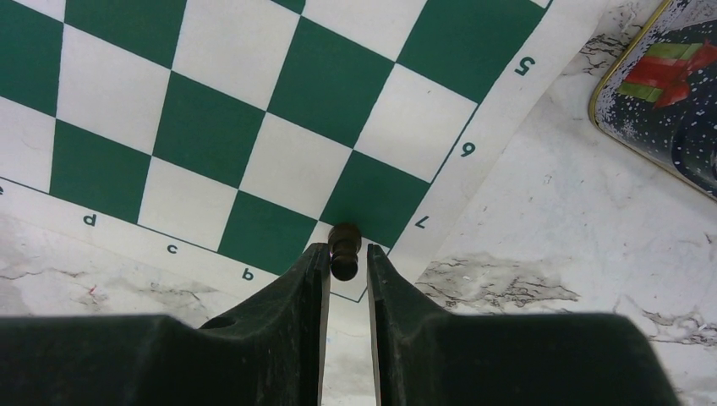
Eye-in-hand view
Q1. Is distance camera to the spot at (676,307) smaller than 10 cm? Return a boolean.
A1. False

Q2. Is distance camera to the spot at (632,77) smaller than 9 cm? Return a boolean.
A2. False

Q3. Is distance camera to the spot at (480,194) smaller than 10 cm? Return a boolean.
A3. False

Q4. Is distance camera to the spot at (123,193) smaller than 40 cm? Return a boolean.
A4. True

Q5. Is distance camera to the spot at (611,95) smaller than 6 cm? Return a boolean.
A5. False

